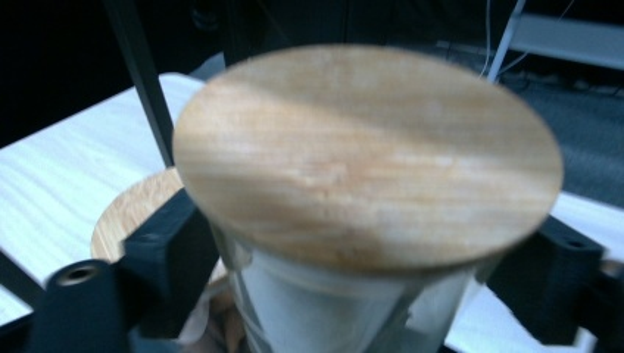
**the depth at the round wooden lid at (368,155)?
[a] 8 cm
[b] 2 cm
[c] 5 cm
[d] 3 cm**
[c]

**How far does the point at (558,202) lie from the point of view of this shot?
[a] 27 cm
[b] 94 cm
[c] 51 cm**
[a]

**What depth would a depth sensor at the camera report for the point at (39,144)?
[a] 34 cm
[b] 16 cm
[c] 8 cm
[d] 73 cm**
[a]

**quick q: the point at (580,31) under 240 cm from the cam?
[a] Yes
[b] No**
[a]

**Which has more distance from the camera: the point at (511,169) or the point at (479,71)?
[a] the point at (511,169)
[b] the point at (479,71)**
[b]

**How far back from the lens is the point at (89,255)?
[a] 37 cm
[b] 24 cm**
[b]

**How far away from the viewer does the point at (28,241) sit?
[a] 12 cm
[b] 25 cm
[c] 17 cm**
[b]

